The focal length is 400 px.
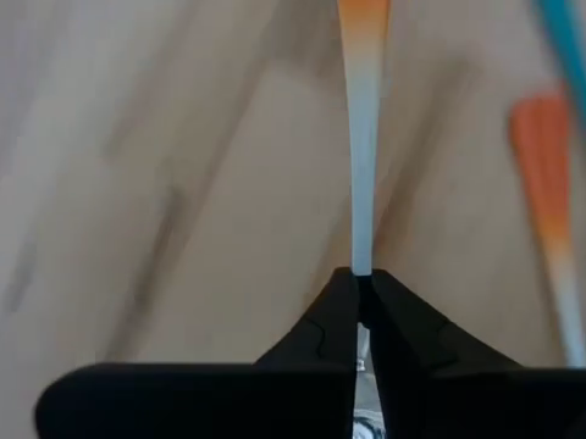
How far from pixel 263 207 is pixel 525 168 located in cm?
8.1

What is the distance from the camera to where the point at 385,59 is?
0.12m

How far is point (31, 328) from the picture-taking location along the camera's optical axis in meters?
0.13

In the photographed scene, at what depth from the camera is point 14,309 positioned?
0.439 ft

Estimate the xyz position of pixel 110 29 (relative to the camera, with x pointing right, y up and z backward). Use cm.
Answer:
(-5.8, 6.1, -13.2)

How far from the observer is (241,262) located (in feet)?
0.41

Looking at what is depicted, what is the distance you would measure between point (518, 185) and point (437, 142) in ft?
0.09

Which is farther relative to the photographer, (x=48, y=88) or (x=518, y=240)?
(x=48, y=88)

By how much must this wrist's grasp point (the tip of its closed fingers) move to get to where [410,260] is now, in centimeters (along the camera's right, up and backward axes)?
(1.5, 0.8, -1.0)

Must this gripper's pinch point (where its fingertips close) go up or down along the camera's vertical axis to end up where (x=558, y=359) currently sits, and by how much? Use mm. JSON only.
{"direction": "down", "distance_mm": 22}

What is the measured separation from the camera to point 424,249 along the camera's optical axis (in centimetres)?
11.7

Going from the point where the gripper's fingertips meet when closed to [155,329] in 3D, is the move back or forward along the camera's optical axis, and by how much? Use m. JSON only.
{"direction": "forward", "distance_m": 0.020}

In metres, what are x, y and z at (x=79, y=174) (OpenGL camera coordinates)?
(-0.067, 0.014, -0.132)

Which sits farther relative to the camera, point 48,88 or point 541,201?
point 48,88

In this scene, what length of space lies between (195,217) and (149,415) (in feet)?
0.31

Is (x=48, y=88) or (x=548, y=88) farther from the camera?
(x=48, y=88)

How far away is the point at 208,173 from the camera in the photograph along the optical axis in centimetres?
12.7

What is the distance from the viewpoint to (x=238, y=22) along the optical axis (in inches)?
4.98

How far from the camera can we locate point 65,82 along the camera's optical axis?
5.26 inches

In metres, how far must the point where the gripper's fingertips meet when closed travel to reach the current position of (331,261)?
0.02

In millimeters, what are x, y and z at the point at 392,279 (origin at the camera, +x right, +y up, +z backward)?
(25, -15, -96)

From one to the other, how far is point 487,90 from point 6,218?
15.7cm

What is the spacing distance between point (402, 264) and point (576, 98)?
0.07 m

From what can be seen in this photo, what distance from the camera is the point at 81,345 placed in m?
0.13
